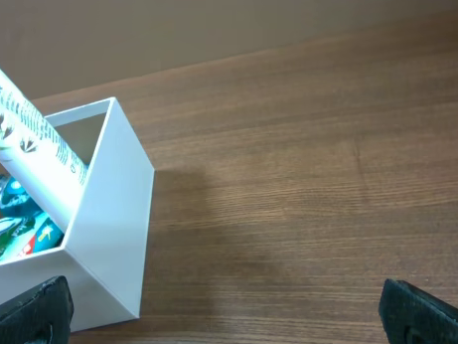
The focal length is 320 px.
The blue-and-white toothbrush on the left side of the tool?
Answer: Yes
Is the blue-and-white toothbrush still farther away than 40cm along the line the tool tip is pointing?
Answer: No
